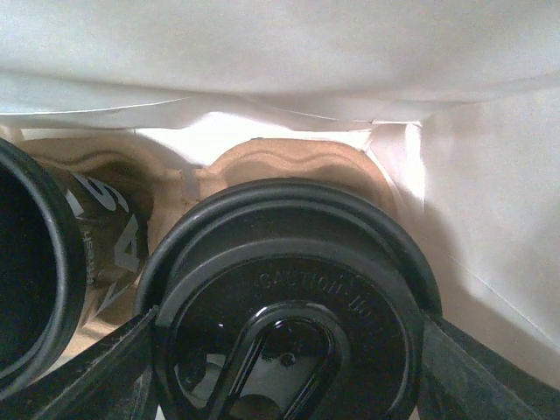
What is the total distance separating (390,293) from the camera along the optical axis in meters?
0.082

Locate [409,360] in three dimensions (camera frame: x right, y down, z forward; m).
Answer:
(0.034, 0.038, 0.087)

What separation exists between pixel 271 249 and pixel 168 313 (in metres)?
0.030

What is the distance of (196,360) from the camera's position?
0.087 metres

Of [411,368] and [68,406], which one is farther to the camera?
[411,368]

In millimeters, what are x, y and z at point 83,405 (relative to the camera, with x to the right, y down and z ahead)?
(-36, 36, 63)

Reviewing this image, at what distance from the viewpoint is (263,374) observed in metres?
0.060

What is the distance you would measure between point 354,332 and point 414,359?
0.017 metres

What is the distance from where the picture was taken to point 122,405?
0.077 meters

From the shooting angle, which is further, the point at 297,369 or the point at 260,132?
the point at 260,132

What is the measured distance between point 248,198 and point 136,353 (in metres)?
0.048

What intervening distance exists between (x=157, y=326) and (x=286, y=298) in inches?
1.31

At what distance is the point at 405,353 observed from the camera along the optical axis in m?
0.086

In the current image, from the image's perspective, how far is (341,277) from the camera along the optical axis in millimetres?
82

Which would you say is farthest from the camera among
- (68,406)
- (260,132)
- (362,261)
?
(260,132)

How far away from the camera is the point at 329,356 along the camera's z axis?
3.39 inches

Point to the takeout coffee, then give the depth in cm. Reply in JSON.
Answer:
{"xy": [290, 289], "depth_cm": 8.3}

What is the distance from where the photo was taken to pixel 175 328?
8.5cm
